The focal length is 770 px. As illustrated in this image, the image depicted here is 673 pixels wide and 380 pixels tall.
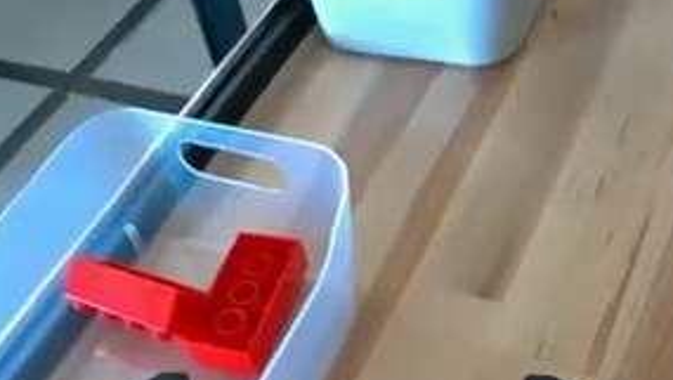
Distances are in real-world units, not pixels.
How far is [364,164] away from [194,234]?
10.0 centimetres

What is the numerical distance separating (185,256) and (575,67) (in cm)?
24.2

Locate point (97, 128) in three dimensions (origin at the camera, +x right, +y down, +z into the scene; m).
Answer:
(-0.109, -0.027, 0.348)

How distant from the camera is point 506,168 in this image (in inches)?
15.79

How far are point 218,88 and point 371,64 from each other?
0.312ft

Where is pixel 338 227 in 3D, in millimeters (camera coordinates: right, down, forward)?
(1, 15, 302)

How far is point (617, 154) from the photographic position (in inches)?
15.53

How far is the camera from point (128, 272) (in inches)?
13.64

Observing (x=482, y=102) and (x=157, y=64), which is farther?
(x=157, y=64)

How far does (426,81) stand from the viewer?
463 millimetres

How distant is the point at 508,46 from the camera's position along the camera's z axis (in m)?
0.458

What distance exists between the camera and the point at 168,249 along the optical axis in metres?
0.398

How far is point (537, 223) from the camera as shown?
37.3 cm

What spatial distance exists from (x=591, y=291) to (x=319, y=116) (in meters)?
0.191

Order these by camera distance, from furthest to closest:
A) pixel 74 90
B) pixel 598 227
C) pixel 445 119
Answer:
pixel 74 90, pixel 445 119, pixel 598 227

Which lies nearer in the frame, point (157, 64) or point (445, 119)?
point (445, 119)

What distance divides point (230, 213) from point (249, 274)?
0.070 metres

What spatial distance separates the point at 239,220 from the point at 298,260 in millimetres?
63

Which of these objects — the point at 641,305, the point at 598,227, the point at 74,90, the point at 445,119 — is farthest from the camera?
the point at 74,90

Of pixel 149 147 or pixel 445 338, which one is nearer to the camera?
pixel 445 338

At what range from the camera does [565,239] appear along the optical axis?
363 millimetres

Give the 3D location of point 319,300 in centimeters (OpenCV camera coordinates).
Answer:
(-0.7, 4.4, 29.9)

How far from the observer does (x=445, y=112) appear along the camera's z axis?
0.441 metres
